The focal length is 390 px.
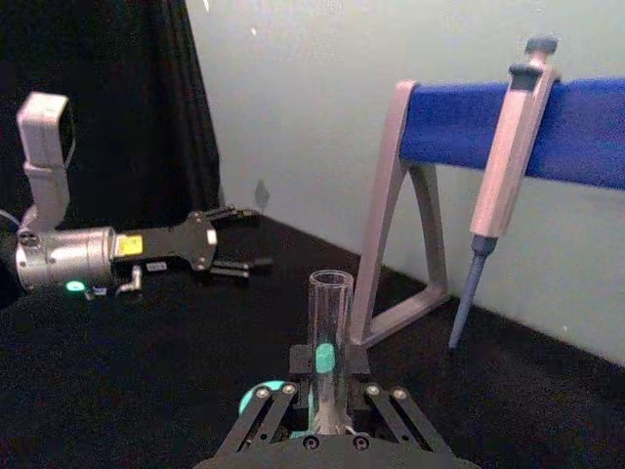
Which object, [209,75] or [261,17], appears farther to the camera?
[209,75]

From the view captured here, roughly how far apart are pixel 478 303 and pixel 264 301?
0.276 m

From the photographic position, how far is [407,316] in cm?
45.2

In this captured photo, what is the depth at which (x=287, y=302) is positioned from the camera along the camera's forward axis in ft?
1.679

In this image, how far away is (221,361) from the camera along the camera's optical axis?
406 millimetres

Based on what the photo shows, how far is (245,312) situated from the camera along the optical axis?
493mm

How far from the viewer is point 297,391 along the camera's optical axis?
13.4 centimetres

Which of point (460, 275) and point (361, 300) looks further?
point (460, 275)

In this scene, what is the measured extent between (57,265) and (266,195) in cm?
53.7

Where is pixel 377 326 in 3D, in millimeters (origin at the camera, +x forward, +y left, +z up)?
(432, -76, -103)

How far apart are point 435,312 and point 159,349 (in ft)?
1.076

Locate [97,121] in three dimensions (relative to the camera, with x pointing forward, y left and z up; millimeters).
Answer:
(820, 458, 243)

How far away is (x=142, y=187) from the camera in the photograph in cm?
91.2

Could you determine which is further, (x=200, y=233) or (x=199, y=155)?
(x=199, y=155)

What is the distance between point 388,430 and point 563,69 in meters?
0.373

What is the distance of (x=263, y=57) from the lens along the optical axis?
0.707 metres

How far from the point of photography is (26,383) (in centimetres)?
38.8

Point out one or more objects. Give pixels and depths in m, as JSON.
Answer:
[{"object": "tube", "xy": [330, 337], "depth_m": 0.139}]
